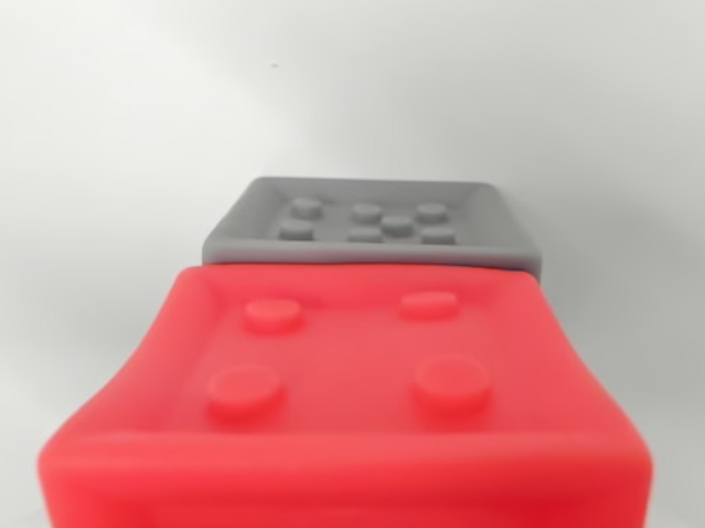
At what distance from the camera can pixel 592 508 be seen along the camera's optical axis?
0.068m

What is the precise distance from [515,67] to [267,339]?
0.100m

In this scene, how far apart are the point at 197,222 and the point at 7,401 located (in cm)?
6.8

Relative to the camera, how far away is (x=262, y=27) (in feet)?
0.522

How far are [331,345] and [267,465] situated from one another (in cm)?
2.2

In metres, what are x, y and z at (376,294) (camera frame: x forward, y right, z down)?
(0.099, 0.003, 0.004)

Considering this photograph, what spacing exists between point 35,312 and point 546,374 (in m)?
0.140

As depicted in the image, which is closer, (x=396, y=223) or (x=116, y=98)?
(x=396, y=223)

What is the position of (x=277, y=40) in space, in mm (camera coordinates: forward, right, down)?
(160, -16, -49)

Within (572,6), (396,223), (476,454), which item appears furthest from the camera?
(572,6)

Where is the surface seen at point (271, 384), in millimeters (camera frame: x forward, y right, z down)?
(74, -8, 12)

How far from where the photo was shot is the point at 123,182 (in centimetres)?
16.9

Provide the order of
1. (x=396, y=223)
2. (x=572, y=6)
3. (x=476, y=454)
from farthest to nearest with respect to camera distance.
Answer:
(x=572, y=6)
(x=396, y=223)
(x=476, y=454)

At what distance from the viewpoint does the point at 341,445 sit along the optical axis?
0.067 metres

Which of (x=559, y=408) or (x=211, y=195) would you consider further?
(x=211, y=195)

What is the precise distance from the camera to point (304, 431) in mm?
70

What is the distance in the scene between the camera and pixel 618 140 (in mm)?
162

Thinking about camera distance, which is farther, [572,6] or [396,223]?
[572,6]

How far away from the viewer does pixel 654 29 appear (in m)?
0.156

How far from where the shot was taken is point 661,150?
163 millimetres

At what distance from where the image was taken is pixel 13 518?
196 mm

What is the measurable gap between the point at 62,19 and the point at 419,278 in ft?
0.355
